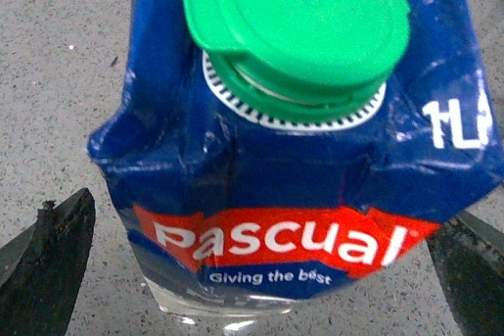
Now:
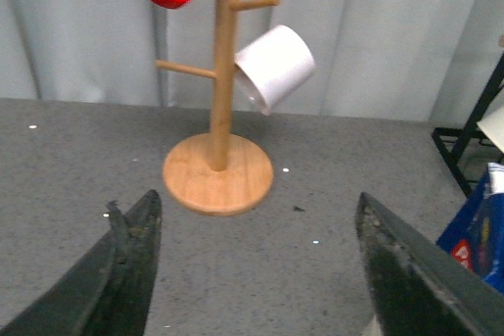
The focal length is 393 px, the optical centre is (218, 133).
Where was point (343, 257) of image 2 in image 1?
hidden
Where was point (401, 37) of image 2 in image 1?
out of view
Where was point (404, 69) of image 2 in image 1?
out of view
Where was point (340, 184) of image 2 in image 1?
hidden
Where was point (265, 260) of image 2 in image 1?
hidden
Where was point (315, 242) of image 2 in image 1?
hidden
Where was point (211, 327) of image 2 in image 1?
hidden
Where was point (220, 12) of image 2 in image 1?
out of view
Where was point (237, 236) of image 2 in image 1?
hidden
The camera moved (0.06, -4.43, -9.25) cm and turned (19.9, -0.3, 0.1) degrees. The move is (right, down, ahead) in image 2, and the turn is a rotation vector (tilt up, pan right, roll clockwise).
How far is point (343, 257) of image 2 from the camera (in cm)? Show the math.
Match in image 1: hidden, so can't triangulate
Estimated depth ≈ 38.8 cm
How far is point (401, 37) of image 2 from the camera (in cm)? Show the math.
Match in image 1: out of view, so can't triangulate
Estimated depth ≈ 50.9 cm
